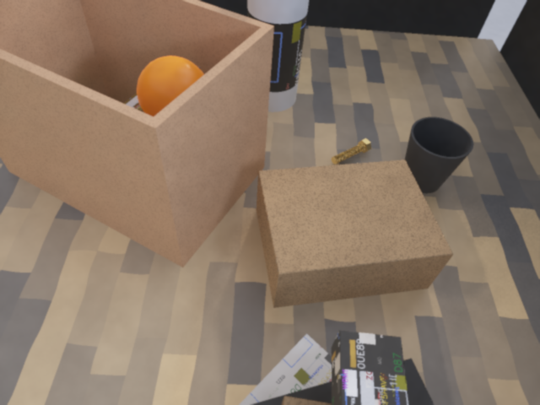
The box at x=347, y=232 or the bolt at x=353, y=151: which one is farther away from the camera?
the bolt
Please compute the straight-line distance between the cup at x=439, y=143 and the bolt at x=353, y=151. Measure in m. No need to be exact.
0.12 meters
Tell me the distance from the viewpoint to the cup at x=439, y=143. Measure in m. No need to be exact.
0.61 meters
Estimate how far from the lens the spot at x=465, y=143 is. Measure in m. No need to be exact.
0.57 meters
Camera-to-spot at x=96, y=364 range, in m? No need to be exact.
0.43 meters
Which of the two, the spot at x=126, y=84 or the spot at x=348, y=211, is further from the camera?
the spot at x=126, y=84
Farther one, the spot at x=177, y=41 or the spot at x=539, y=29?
the spot at x=539, y=29
